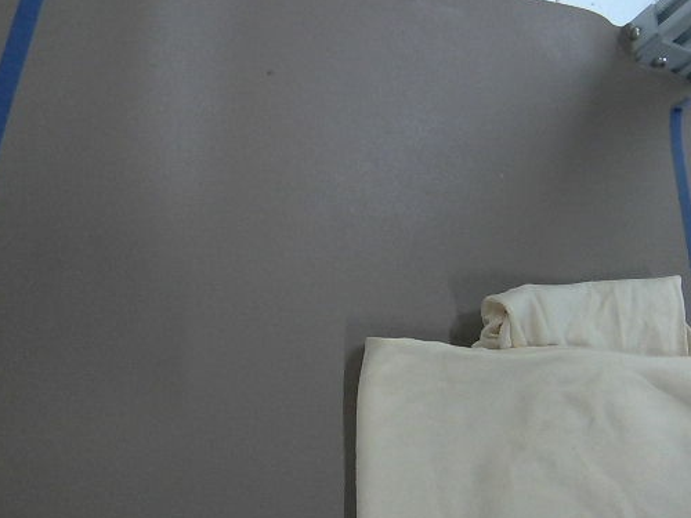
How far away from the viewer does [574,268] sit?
1.217ft

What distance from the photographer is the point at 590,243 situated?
0.382m

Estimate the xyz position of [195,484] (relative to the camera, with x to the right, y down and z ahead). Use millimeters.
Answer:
(-60, 91, 255)

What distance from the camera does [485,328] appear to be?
32.7 centimetres

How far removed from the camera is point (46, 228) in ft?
0.883

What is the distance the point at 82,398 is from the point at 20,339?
0.113 ft

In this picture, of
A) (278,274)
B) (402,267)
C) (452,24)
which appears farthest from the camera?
(452,24)

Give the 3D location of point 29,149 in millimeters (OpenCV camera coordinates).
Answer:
(-139, -48, 278)

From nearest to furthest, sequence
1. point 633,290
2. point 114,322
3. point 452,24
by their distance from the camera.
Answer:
point 114,322
point 633,290
point 452,24

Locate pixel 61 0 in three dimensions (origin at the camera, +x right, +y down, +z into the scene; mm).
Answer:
(-139, -127, 310)

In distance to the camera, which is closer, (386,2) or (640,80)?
(386,2)

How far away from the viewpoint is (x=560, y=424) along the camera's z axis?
0.325 metres

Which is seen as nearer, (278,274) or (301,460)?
(301,460)

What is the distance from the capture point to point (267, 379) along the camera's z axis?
0.924 feet

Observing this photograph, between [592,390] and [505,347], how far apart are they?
0.166 ft

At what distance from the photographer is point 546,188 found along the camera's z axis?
0.383 m

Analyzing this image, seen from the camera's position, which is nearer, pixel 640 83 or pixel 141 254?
pixel 141 254

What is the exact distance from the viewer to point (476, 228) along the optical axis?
1.164 ft

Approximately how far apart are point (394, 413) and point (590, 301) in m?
0.136

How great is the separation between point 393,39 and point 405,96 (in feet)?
0.127

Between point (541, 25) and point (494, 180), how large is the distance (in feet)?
0.436

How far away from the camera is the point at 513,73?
0.407 m

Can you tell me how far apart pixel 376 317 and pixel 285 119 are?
113 mm
